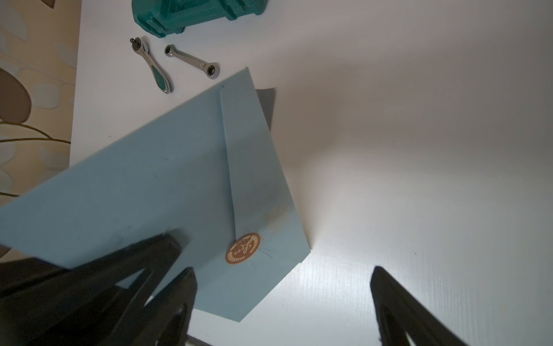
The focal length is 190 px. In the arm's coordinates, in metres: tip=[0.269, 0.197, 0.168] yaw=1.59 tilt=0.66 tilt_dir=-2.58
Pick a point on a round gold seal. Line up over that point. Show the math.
Round gold seal: at (244, 246)
Going straight down, the gripper lands at: (329, 224)
Gap right in the picture: about -0.053 m
Gap up in the picture: about -0.003 m
Picture right, in the arm's axes = (cos(yaw), sin(yaw)) = (cos(1.59), sin(1.59)) = (-0.019, 1.000)
Picture up, in the arm's axes = (-sin(yaw), cos(yaw)) = (-1.000, -0.019)
Move = gap right * picture right + gap up * picture up = -0.053 * (-0.019, 1.000) + (-0.003) * (-1.000, -0.019) = (0.004, -0.053) m
Goal = tip + move = (0.269, 0.197) + (0.004, -0.053) = (0.273, 0.144) m
Distance to move = sqrt(0.004^2 + (-0.053)^2) = 0.053 m
Lined up already (within 0.02 m)? 0.053 >= 0.02, so no
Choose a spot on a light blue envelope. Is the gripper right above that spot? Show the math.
Light blue envelope: at (191, 176)
Going straight down, the gripper lands at: (329, 224)
Gap right in the picture: about -0.046 m
Gap up in the picture: about 0.048 m
Picture right, in the arm's axes = (cos(yaw), sin(yaw)) = (cos(1.59), sin(1.59)) = (-0.019, 1.000)
Picture up, in the arm's axes = (-sin(yaw), cos(yaw)) = (-1.000, -0.019)
Move = gap right * picture right + gap up * picture up = -0.046 * (-0.019, 1.000) + 0.048 * (-1.000, -0.019) = (-0.047, -0.047) m
Goal = tip + move = (0.269, 0.197) + (-0.047, -0.047) = (0.222, 0.150) m
Distance to move = sqrt((-0.047)^2 + (-0.047)^2) = 0.066 m
Lined up (within 0.02 m)? 0.066 >= 0.02, so no
